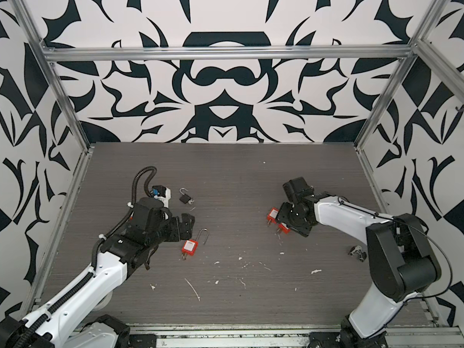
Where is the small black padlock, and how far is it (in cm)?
(185, 198), 106.6 cm
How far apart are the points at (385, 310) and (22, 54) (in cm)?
116.4
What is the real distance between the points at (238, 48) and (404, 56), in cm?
55.5
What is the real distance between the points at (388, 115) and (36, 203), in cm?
130.4
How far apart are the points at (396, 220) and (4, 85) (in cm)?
99.8
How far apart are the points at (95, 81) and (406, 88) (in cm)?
111.3
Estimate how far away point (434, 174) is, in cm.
87.7
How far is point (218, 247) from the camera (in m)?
0.948
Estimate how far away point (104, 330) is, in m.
0.627
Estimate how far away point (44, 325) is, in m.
0.425
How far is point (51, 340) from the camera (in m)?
0.416
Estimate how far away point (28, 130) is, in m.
0.917
